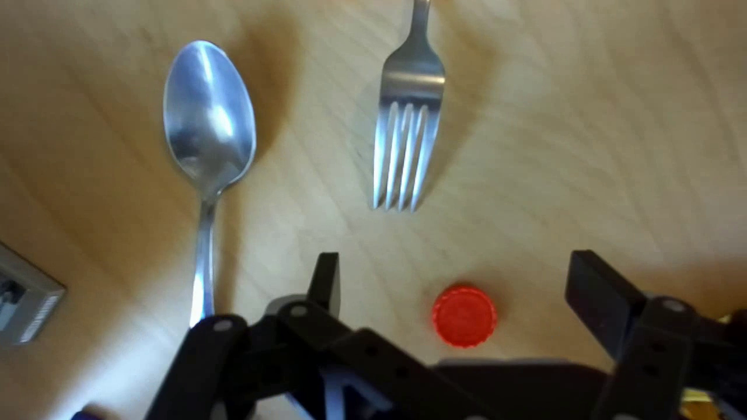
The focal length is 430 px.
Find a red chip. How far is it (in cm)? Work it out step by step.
Pixel: (464, 315)
Endpoints: (440, 293), (487, 339)
Apparent span = sqrt((487 - 440)^2 + (339 - 293)^2) = 66 px
Physical span: about 3.4 cm
Distance = focal length * physical span / apparent span = 430 * 3.4 / 66 = 22.2 cm
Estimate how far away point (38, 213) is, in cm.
22.0
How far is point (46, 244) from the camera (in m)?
0.222
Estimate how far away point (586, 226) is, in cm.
21.2
